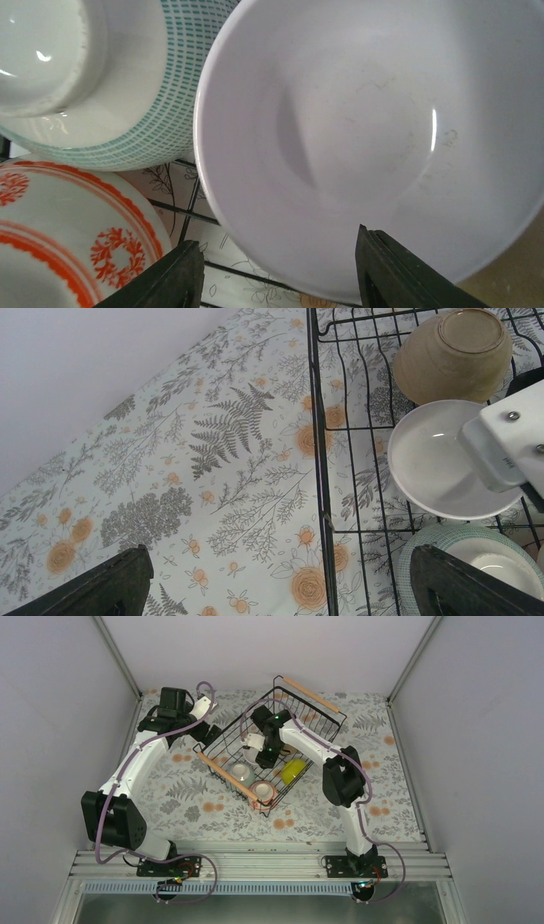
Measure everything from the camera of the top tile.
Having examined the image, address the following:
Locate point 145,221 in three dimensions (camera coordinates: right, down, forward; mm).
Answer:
(-62, 32, 134)

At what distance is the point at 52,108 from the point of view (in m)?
0.074

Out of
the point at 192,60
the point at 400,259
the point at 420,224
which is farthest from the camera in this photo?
the point at 420,224

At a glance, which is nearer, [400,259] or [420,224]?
[400,259]

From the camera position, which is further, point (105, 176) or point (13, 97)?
point (105, 176)

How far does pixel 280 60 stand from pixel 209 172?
0.053m

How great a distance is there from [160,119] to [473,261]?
11.9 centimetres

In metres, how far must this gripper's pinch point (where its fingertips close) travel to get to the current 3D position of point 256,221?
0.014

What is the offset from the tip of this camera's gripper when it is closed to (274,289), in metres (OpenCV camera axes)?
(-0.001, 0.056, 0.091)

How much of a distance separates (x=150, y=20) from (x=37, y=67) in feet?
0.106

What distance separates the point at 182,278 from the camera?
73 millimetres

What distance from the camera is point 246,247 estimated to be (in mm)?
90

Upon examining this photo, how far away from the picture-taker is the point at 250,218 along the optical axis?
9.9 cm

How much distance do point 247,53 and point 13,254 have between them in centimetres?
11.3

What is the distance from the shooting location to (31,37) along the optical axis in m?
0.070

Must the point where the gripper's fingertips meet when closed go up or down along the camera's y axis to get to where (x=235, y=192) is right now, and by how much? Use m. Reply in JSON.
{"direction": "up", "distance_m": 0.021}

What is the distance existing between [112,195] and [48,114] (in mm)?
62

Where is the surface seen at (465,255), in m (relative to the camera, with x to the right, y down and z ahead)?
(0.069, 0.035, 0.097)

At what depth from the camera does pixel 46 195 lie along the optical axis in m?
0.114

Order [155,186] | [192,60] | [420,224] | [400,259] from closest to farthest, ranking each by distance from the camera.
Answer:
1. [400,259]
2. [192,60]
3. [420,224]
4. [155,186]

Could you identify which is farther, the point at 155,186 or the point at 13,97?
the point at 155,186

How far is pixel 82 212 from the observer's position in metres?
0.116

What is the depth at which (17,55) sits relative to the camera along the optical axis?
7.3 cm

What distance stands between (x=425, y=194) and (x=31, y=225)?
0.161 meters

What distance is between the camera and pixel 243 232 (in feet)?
0.303

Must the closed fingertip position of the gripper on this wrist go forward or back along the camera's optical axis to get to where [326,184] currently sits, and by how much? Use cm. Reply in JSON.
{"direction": "forward", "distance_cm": 3.5}

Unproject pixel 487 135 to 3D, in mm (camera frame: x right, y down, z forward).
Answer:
(80, -8, 102)
